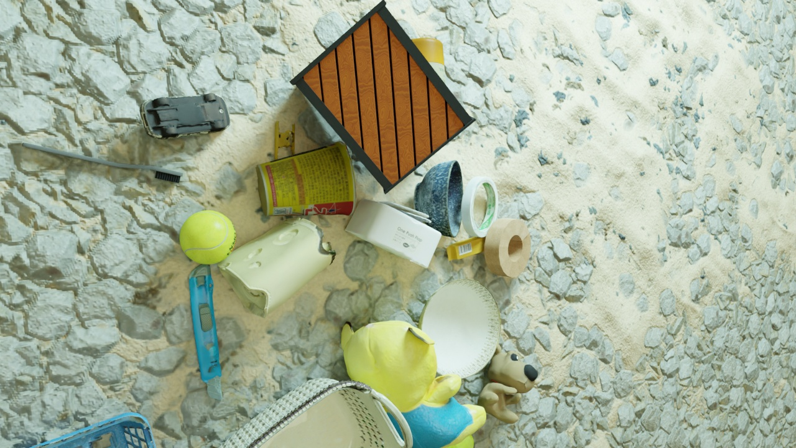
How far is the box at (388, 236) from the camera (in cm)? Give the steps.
Edges: (354, 209), (437, 246)
Real span ≈ 12.7 cm
Span in the image = √((437 − 354)² + (246 − 209)²) = 91 px
Focal length ≈ 570 px
Distance = focal length × real span / span in the image = 570 × 12.7 / 91 = 79.5 cm
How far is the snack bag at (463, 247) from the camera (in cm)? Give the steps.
Edges: (446, 254), (484, 242)
Real span ≈ 6.2 cm
Span in the image = √((484 − 446)² + (254 − 242)²) = 40 px
Distance = focal length × real span / span in the image = 570 × 6.2 / 40 = 88.3 cm
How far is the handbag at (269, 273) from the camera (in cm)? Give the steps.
Edges: (236, 294), (322, 230)
Real span ≈ 13.3 cm
Span in the image = √((322 − 236)² + (294 − 230)²) = 107 px
Distance = focal length × real span / span in the image = 570 × 13.3 / 107 = 70.9 cm
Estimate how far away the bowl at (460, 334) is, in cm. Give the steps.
Edges: (460, 279), (461, 378)
Real span ≈ 14.9 cm
Span in the image = √((461 − 460)² + (378 − 279)²) = 99 px
Distance = focal length × real span / span in the image = 570 × 14.9 / 99 = 85.8 cm
